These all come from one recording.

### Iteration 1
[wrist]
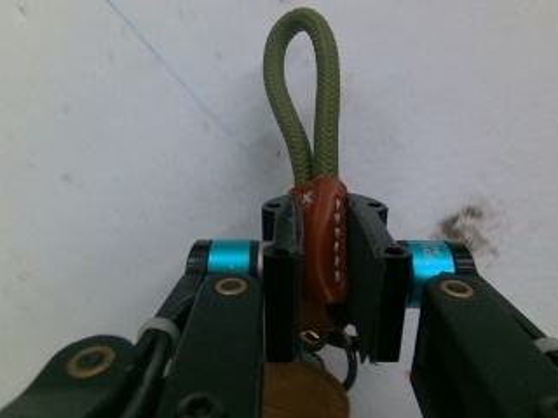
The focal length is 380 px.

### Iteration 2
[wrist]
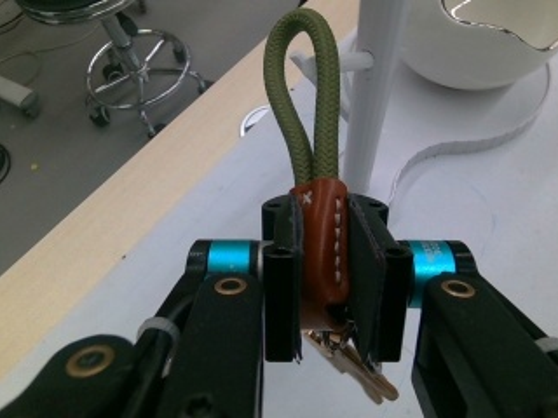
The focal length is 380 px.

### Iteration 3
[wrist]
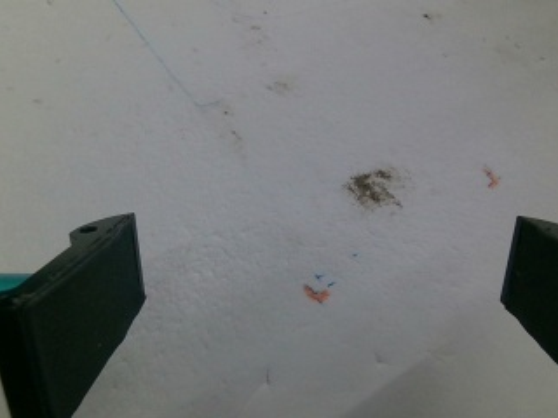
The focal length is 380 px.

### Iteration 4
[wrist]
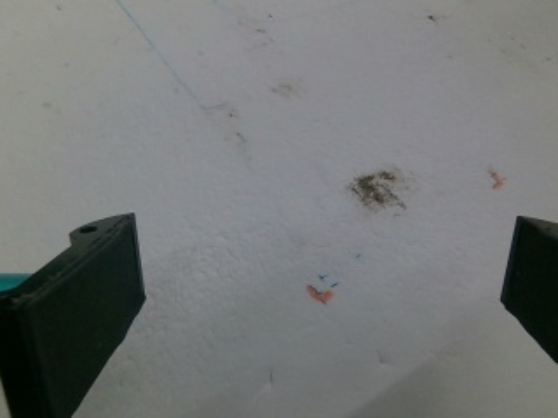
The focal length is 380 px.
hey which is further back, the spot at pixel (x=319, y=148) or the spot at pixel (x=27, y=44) the spot at pixel (x=27, y=44)
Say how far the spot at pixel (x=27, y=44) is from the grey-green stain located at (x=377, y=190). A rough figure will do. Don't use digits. twenty centimetres
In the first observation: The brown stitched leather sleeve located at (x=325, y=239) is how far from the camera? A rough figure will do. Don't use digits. ten centimetres
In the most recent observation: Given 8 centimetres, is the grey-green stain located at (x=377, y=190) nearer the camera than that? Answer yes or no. no
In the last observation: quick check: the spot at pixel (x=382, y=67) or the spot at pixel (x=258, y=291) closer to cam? the spot at pixel (x=258, y=291)
